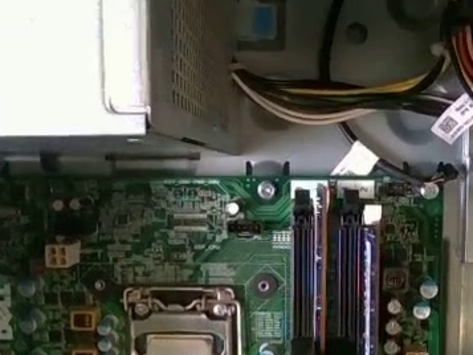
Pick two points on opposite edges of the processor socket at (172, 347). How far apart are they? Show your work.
True size ≈ 4.8 cm
Edges: (134, 351), (240, 341)
Size in the image = √((240 − 134)² + (351 − 341)²) = 106 px
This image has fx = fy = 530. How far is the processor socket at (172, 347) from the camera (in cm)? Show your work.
Distance = focal length × true size / size in the image = 530 × 4.8 / 106 = 24.0 cm
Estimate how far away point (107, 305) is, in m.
0.239
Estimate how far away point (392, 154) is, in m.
0.240
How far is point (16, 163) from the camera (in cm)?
24.0
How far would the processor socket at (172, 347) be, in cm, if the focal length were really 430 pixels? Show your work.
Distance = focal length × true size / size in the image = 430 × 4.8 / 106 = 19.5 cm
